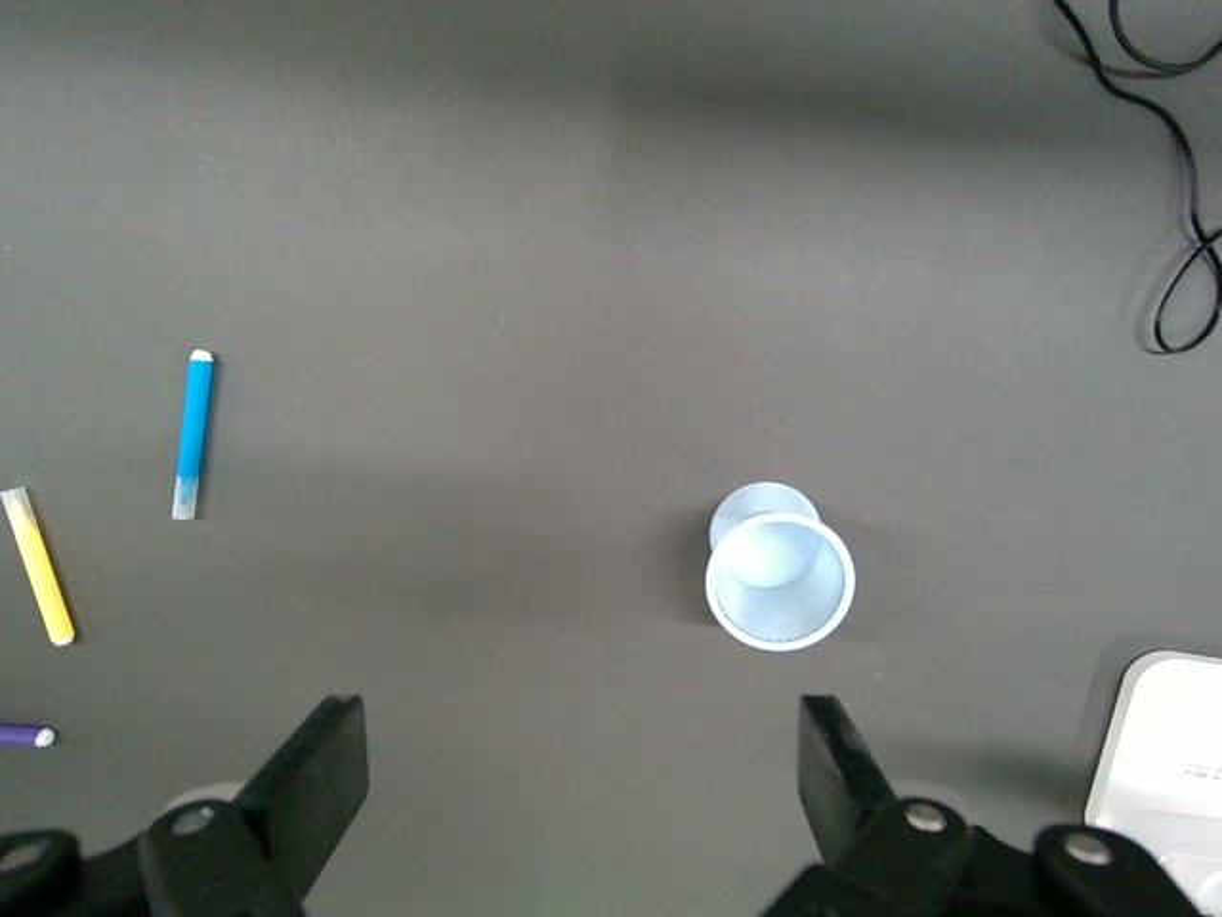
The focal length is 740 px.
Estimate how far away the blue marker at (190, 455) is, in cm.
58.7
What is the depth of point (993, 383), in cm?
51.7
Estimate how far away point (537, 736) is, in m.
0.597
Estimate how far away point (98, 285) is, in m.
0.545
